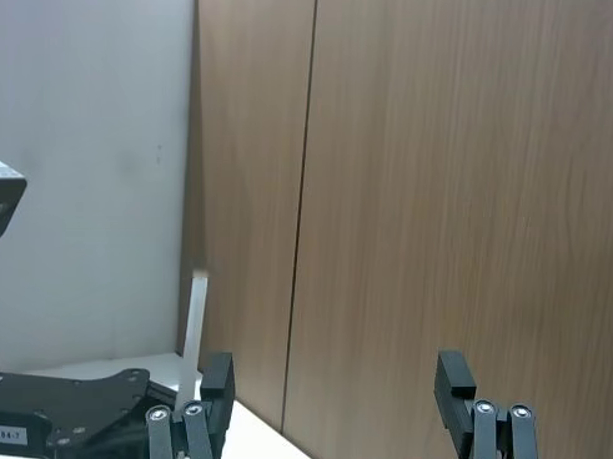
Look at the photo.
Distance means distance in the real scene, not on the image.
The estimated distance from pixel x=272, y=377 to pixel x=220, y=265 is 215 millimeters.
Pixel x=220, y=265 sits 801 millimeters from the camera.
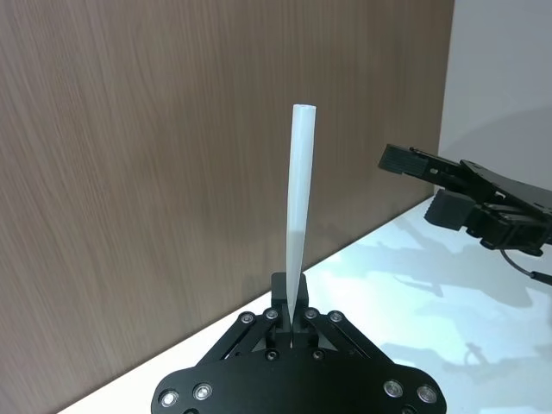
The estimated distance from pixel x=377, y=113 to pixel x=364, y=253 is 257 millimeters.
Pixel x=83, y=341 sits 377 millimeters from the camera.
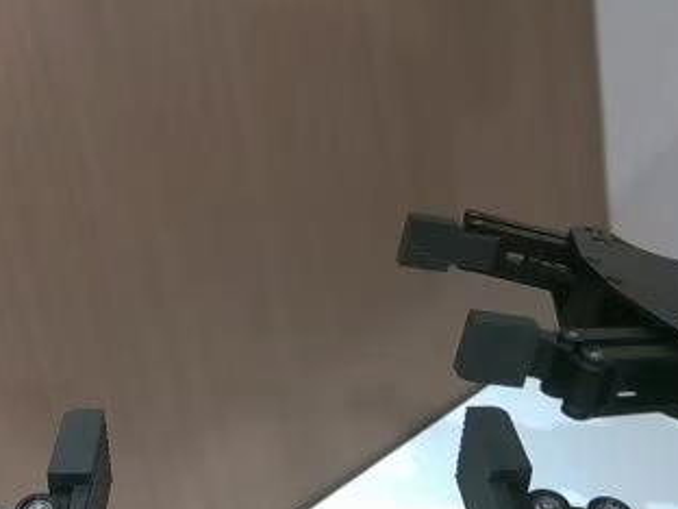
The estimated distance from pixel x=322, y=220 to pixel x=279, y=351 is 97 millimeters.
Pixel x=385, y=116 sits 645 millimeters from the camera.
